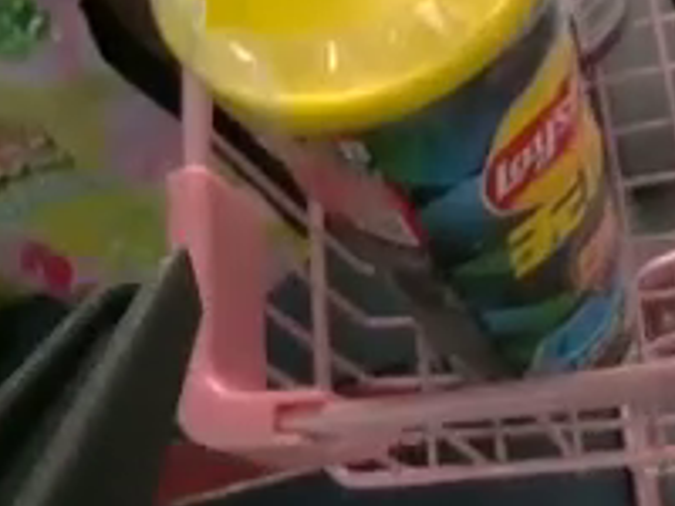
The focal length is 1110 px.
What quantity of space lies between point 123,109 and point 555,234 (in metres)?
0.229

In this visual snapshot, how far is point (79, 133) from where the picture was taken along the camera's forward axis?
442mm

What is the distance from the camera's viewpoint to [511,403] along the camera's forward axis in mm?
236

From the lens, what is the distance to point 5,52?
1.390 feet

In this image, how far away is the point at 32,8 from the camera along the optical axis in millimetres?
410

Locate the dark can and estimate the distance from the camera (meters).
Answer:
[420, 89], 0.175 meters

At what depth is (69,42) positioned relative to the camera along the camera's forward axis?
16.07 inches

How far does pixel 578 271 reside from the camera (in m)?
0.269

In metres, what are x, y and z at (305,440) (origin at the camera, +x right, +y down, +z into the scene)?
(-0.007, 0.044, 0.258)

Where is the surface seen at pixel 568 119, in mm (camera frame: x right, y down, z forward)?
(46, -26, 218)

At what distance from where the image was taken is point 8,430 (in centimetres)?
10.1

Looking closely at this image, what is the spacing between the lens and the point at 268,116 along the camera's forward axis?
0.181 meters
